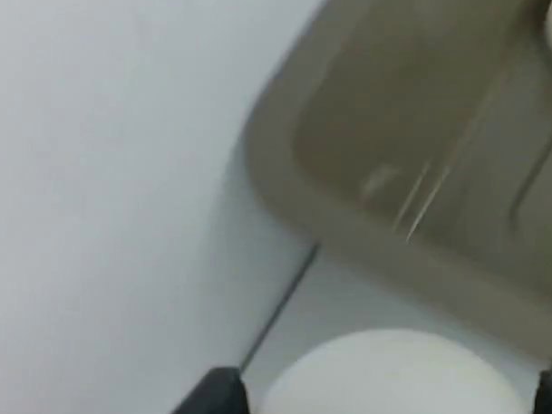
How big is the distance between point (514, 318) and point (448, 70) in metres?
0.131

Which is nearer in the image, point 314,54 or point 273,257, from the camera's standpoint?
point 314,54

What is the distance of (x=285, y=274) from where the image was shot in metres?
0.296

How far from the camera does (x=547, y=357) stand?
180 millimetres

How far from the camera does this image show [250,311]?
285 millimetres

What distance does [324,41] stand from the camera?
0.742ft

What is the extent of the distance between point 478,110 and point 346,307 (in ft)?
0.309

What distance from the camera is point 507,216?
0.974 feet

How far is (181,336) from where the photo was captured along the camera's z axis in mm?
259

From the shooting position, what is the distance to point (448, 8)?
272 millimetres

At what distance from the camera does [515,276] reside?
0.286 metres

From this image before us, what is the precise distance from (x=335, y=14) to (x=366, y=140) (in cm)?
4.7

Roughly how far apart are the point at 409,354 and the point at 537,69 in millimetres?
246

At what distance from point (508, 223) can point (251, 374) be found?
109 mm

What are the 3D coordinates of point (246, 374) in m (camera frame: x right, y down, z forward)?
(-0.011, 0.060, 0.295)

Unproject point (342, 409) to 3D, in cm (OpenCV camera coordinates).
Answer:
(0.8, 2.4, 9.7)

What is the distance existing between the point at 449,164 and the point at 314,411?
8.86 inches

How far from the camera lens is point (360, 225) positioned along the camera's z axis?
0.196 metres

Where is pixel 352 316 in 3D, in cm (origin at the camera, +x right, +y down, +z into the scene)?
(2.7, 4.0, 29.4)
